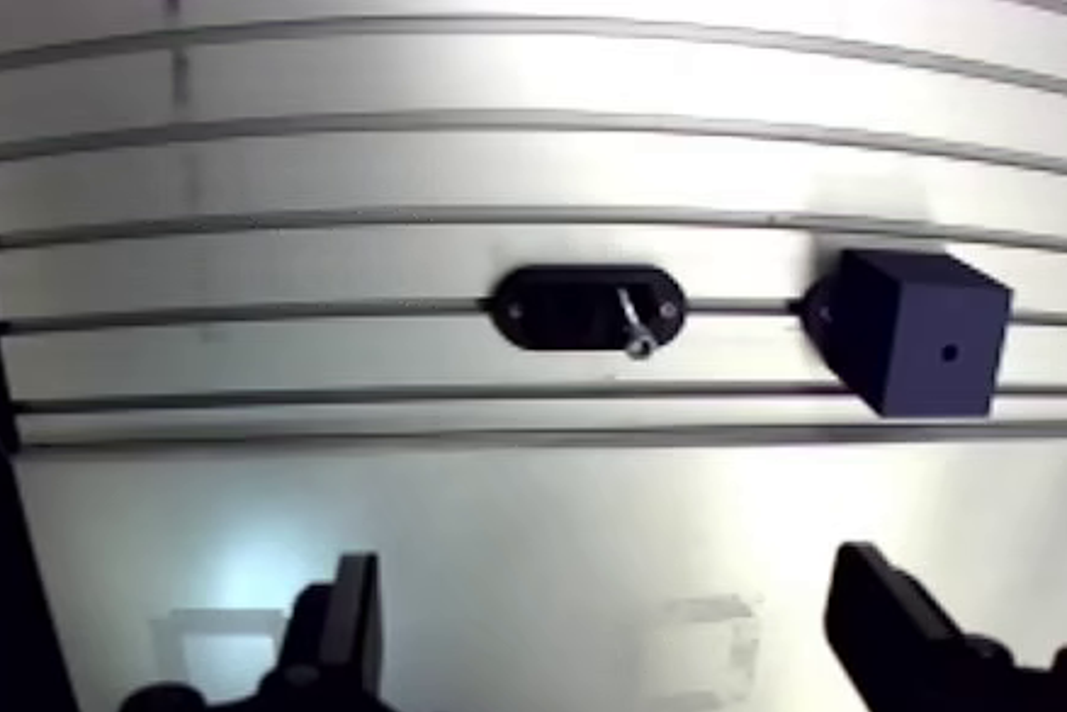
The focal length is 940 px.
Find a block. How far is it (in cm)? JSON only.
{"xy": [910, 334], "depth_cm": 43.2}
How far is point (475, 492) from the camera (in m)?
0.532
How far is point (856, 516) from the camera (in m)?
0.555
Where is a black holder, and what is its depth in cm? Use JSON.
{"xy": [550, 309], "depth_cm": 47.8}
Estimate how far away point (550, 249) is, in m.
0.480
